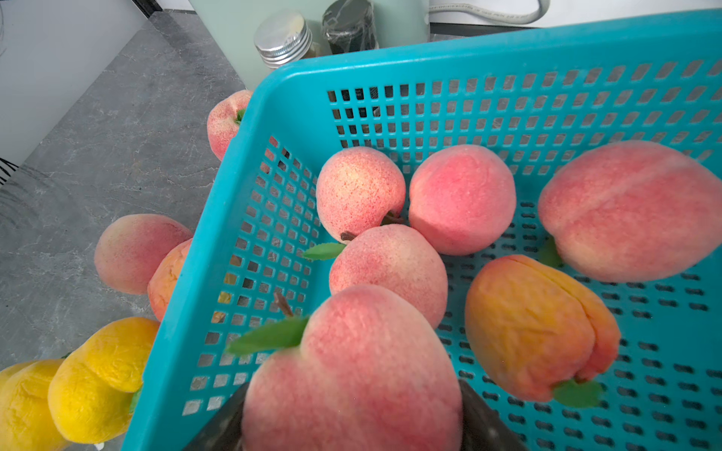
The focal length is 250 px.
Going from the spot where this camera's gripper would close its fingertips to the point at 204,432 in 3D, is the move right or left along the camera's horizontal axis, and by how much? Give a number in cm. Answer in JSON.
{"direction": "left", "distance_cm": 4.1}

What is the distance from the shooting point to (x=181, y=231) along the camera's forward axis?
0.249m

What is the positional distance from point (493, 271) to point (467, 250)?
2.0 centimetres

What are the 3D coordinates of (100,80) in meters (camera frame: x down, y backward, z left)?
(-0.254, -0.477, 0.480)

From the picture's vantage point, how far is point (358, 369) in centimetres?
7.2

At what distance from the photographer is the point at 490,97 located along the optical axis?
0.161 m

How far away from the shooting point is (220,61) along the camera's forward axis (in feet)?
1.322

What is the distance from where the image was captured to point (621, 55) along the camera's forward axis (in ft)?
0.427

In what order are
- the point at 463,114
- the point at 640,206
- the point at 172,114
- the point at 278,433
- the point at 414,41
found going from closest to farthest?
1. the point at 278,433
2. the point at 640,206
3. the point at 463,114
4. the point at 414,41
5. the point at 172,114

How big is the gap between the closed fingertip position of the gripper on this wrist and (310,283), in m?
0.127

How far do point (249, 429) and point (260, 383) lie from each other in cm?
1.1

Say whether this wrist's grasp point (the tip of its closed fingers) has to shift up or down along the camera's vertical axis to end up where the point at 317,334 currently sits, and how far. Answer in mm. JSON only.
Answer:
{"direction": "up", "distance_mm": 18}

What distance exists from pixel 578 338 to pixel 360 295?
111 millimetres

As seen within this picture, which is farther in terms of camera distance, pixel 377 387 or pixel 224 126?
pixel 224 126

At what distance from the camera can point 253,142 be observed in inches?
6.64

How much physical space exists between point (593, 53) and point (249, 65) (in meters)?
0.292

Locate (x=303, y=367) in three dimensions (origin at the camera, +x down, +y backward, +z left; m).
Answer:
(0.039, -0.074, 0.015)

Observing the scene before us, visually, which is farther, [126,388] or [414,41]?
[414,41]

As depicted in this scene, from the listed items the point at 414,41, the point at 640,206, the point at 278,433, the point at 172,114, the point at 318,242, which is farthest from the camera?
the point at 172,114

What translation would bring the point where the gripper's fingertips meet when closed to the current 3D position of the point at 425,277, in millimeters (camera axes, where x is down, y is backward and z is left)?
(-23, -46, -39)

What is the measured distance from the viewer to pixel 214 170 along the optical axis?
1.040 ft

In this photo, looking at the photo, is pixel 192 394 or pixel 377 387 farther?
pixel 192 394

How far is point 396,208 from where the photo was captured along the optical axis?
0.186 m

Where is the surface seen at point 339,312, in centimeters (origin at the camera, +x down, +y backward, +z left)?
(2.7, -8.3, 0.5)

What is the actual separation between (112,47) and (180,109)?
0.343m

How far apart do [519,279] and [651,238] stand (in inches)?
2.54

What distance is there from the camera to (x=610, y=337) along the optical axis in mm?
123
